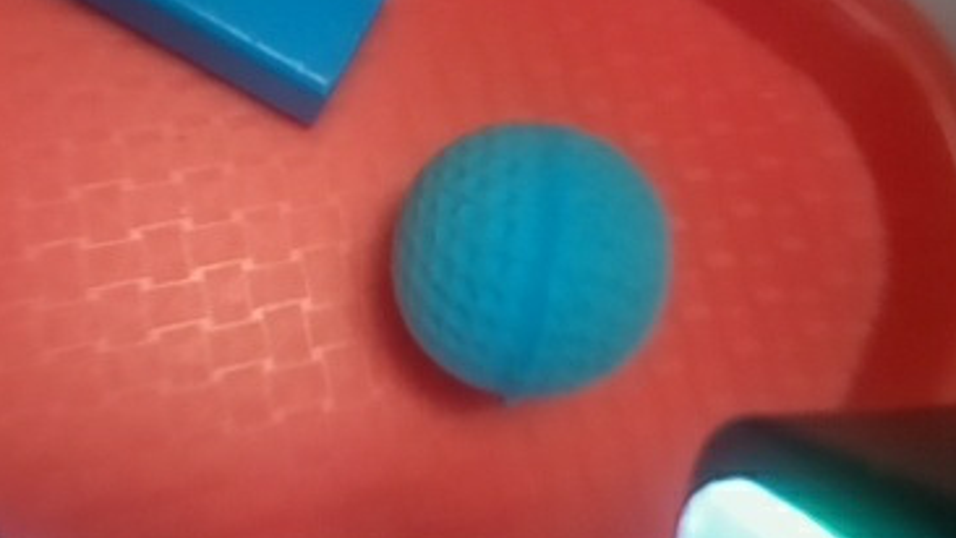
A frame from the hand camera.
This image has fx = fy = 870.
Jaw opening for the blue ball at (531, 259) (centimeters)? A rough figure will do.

4cm

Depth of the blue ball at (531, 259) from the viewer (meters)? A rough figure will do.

0.11m

